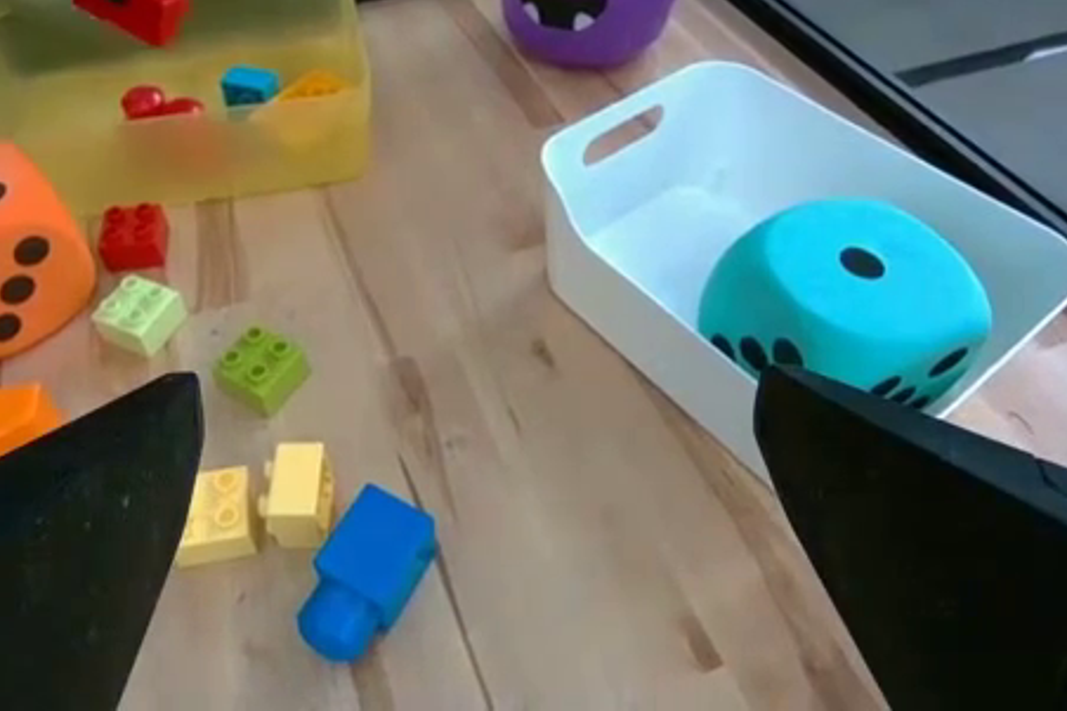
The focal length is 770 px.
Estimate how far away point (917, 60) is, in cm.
205.4
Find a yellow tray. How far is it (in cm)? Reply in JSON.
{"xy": [38, 72], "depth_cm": 55.3}
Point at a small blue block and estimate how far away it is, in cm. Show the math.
Location: (374, 558)
Edge pixels: (319, 650), (405, 504)
Size in the image = √((405 - 319)² + (650 - 504)²) = 169 px
True size ≈ 5.9 cm
Distance from the camera = focal length · true size / size in the image = 770 · 5.9 / 169 = 26.9 cm
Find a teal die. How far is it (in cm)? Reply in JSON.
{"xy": [841, 294], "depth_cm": 28.6}
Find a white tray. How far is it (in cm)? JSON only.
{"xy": [751, 152], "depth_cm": 42.6}
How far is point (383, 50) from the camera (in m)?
0.57
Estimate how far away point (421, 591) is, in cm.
30.4
